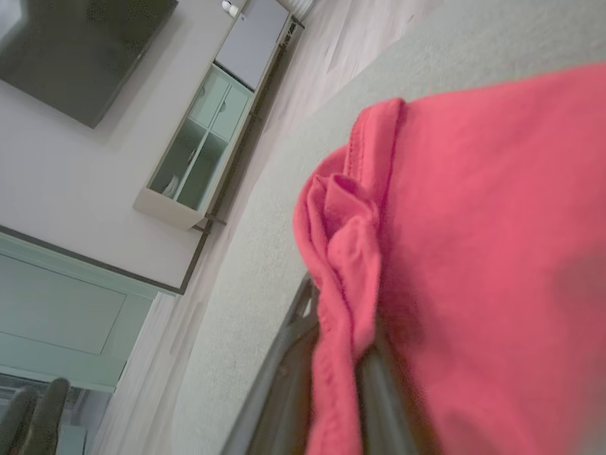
How far is the surface at (318, 88) from where the picture was taken? Give it in cm.
Answer: Estimated at 170 centimetres.
Compute the depth of the surface at (36, 175) in camera coordinates. Give it in cm.
Answer: Estimated at 184 centimetres.
Find the real distance, not the image one, between the surface at (318, 88) and the surface at (136, 167). Give it in cm.
Answer: roughly 128 centimetres
The surface at (36, 175) is how far from the surface at (137, 91)? Give it in cm.
Answer: Best guess: 82 centimetres.
Please report the distance between the lens and the surface at (35, 213). Give it in cm.
Answer: 180 centimetres or so.
Judging from the image, how far is the surface at (20, 335) from the surface at (272, 221)? Give it in cm.
Answer: About 255 centimetres apart.
Which is more close to camera, the surface at (137, 91) or the surface at (272, 221)?
Answer: The surface at (272, 221) sits closer.
